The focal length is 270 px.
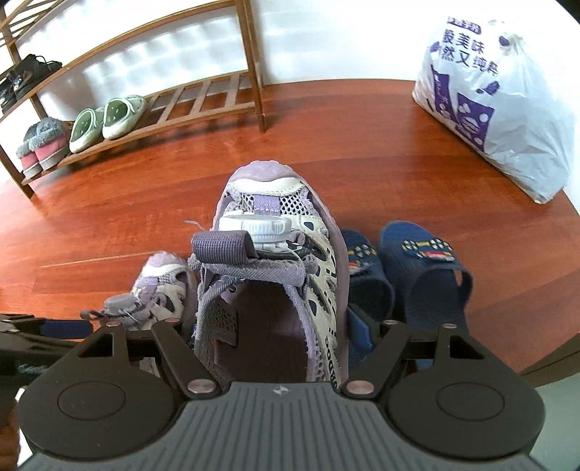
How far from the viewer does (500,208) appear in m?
0.317

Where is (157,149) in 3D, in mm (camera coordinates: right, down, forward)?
(-253, -188, 486)

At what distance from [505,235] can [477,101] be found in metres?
0.203

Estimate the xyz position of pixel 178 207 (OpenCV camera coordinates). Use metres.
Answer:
(-0.153, -0.051, 0.377)

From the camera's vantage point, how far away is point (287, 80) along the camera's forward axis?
0.598 metres

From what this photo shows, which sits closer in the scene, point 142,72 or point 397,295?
point 397,295

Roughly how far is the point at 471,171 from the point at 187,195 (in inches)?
18.60

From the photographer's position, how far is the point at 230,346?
0.365ft

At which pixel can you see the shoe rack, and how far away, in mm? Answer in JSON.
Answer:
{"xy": [203, 98], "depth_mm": 495}

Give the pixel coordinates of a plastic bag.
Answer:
(497, 105)

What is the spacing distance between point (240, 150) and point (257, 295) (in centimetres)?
37.6

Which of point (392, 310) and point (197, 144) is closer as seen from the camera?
point (392, 310)

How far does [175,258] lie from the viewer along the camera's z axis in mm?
276

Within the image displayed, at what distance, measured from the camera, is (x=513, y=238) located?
0.283 meters

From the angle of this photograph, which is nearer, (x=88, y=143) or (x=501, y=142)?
(x=501, y=142)

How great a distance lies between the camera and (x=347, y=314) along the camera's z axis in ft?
0.377

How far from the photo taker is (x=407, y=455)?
0.108ft

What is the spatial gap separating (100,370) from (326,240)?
0.365 feet

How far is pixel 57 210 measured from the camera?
1.417 ft
